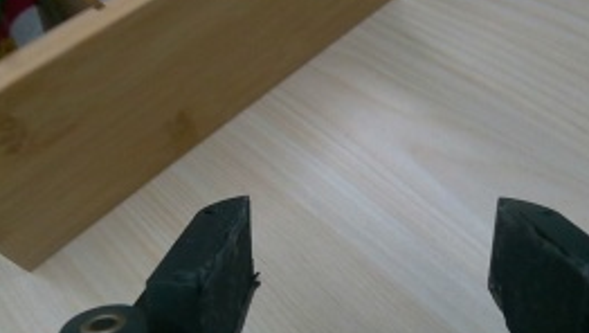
Q: quick q: the worktop seen at column 572, row 88 under 500 millimetres from the cam? True or false?
A: true
Q: With the spot at pixel column 369, row 271 as zero, what's the depth of the spot at pixel column 432, row 147?
A: about 31 millimetres
Q: Say the depth of the spot at pixel column 149, row 133.
A: about 206 millimetres
